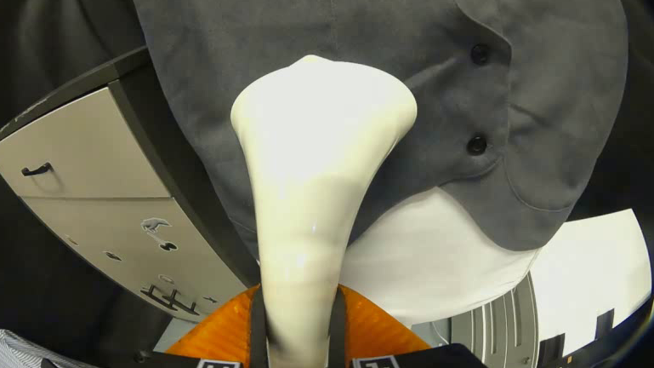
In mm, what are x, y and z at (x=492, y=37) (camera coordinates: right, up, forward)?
(108, 102, 129)

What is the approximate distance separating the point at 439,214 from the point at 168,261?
0.430 metres

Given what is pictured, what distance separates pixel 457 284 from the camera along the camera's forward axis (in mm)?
310

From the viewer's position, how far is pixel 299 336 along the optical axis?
10.4cm

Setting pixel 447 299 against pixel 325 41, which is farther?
pixel 447 299

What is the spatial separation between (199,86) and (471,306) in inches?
19.51

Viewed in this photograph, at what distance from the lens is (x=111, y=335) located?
824 mm

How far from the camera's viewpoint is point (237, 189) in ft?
0.697

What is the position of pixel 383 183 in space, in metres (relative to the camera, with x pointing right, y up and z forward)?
(0.043, 0.000, 0.212)

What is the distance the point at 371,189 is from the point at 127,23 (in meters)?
1.126

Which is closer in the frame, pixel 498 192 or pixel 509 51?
pixel 509 51

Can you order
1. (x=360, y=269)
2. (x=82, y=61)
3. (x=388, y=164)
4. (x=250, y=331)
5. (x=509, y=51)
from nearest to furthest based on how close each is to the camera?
(x=250, y=331) < (x=509, y=51) < (x=388, y=164) < (x=360, y=269) < (x=82, y=61)

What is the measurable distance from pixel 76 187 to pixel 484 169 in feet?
1.522

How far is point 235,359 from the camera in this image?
0.229 feet

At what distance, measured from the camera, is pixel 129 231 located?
1.117 feet

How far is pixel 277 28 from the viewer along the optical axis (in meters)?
0.149

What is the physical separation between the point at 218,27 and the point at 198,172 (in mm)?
185

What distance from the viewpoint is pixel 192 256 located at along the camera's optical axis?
37.3 centimetres

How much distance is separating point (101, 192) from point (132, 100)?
0.599 ft

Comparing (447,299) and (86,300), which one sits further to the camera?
(86,300)

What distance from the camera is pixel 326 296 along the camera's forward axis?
11.2cm

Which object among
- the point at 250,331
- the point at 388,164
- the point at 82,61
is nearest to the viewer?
the point at 250,331

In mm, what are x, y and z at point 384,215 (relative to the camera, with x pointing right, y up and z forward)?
(50, -31, 235)
